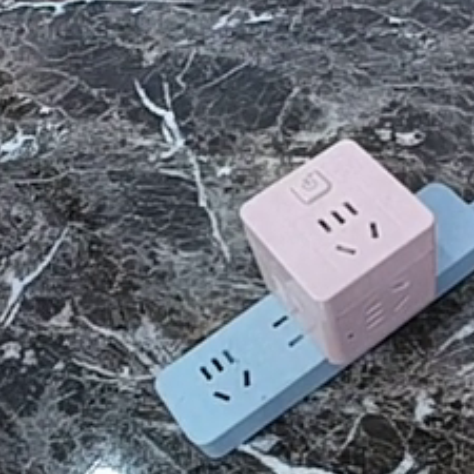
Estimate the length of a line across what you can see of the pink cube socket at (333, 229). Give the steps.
Physical size: about 8.1 cm
Opposite edges: (289, 175), (406, 319)
Size in pixels = sqrt((406 - 289)^2 + (319 - 175)^2) = 186 px
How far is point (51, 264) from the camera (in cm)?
40.2
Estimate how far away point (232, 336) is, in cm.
33.1
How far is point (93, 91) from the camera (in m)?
0.477
